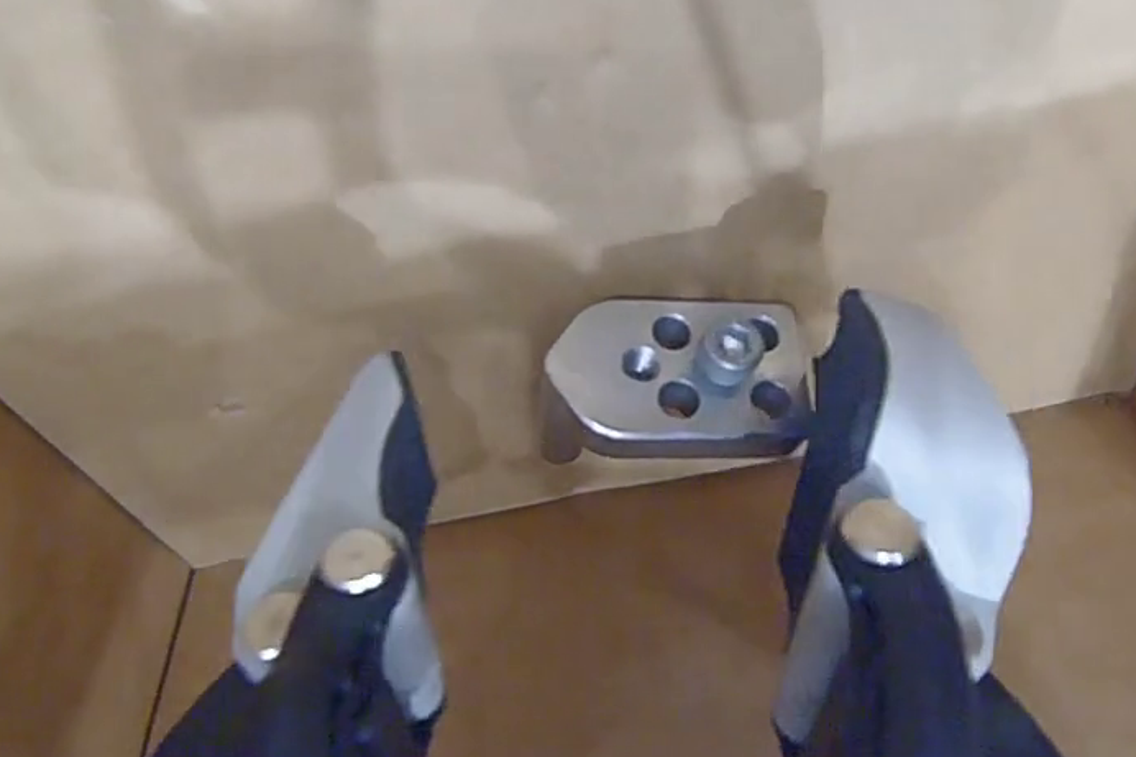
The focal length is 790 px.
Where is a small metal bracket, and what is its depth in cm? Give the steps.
Position in the image: (639, 375)
Edge pixels: (673, 303), (677, 457)
Apparent size = √((677 − 673)² + (457 − 303)²) = 154 px
True size ≈ 2.5 cm
Distance from the camera = focal length × true size ÷ apparent size = 790 × 2.5 ÷ 154 = 12.8 cm
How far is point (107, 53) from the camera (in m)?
0.10
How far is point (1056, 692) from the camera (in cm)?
13.2
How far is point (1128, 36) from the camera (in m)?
0.10
